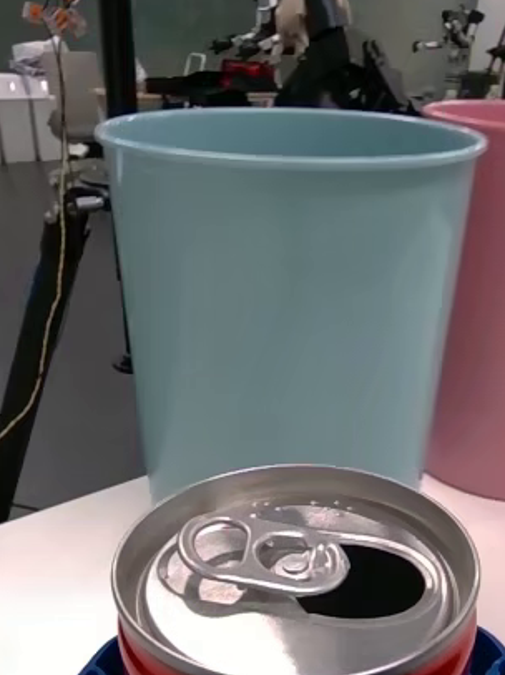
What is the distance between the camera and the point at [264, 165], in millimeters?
about 220 mm
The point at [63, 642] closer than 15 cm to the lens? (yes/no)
no
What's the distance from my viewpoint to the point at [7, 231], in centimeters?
about 446.3 cm
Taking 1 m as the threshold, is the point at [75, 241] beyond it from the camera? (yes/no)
no
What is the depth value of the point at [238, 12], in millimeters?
about 7056 mm
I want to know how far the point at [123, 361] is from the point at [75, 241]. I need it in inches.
about 6.1 in
